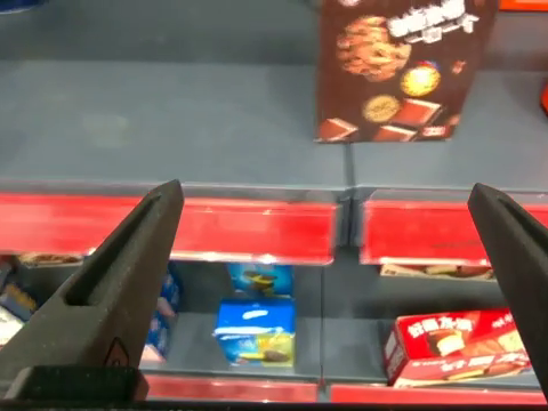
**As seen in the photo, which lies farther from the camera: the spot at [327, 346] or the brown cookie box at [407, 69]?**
The spot at [327, 346] is deeper.

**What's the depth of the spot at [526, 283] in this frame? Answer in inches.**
3.5 in.

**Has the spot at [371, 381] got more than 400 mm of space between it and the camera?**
Yes.

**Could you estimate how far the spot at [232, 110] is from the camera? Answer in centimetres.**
27.8 cm from the camera.

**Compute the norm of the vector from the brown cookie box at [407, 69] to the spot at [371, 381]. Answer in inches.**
Around 18.3 in, point to point.

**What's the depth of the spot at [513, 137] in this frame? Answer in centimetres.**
The camera is 23.6 cm from the spot at [513, 137].

